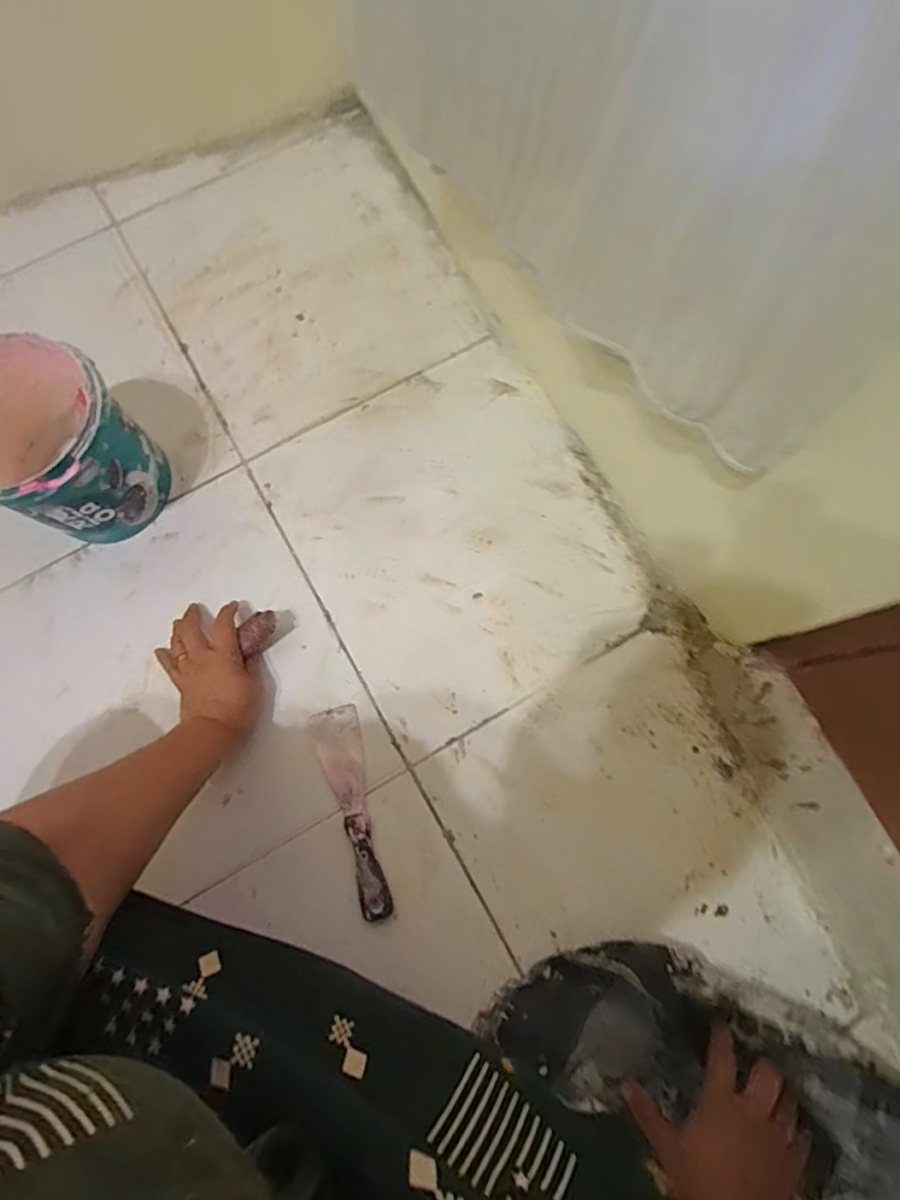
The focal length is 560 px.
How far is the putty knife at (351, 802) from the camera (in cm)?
54.3
